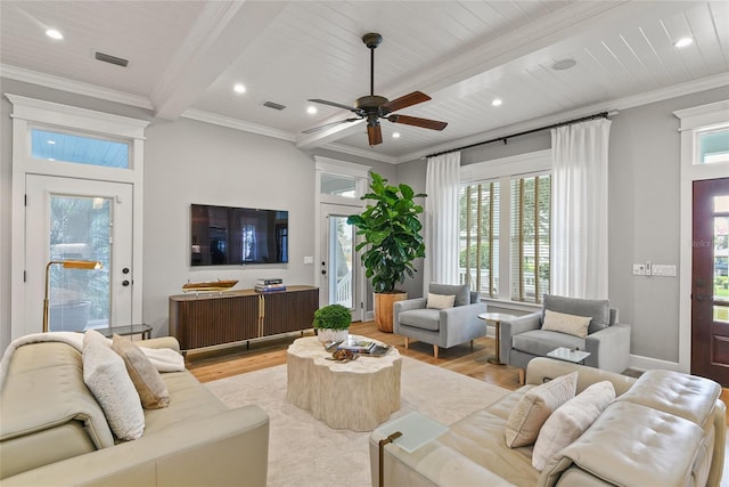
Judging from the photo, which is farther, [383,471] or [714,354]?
[714,354]

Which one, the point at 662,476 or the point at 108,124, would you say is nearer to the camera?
the point at 662,476

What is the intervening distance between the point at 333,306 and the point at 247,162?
2.79 metres

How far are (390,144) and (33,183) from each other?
4.56 metres

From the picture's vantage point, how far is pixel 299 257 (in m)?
5.53

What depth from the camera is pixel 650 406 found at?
1370 mm

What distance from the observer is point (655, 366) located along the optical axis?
3857 millimetres

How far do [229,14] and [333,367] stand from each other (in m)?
2.53

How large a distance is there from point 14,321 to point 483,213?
5755 mm

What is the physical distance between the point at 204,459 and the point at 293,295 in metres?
3.59

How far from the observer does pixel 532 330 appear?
3.91 m

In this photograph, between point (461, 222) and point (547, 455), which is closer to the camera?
point (547, 455)

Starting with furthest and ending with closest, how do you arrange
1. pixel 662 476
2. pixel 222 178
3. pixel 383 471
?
pixel 222 178 → pixel 383 471 → pixel 662 476

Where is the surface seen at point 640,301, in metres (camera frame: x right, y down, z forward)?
(3.06, 0.64, 3.99)

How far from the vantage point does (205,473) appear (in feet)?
4.40

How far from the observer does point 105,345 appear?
1967mm

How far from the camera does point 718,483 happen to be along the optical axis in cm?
160

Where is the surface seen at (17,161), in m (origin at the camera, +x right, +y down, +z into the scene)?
(-3.35, -0.79, 3.49)

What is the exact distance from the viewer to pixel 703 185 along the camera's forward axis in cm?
359

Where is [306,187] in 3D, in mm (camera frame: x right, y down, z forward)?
(-899, -872, 5641)

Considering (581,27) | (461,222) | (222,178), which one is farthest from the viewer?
(461,222)

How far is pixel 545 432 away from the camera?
1.42 meters

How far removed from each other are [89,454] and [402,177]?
20.4ft
